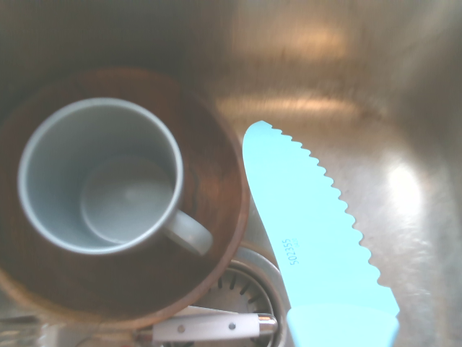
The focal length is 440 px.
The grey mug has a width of 4 inches.
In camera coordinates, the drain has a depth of 13 inches.
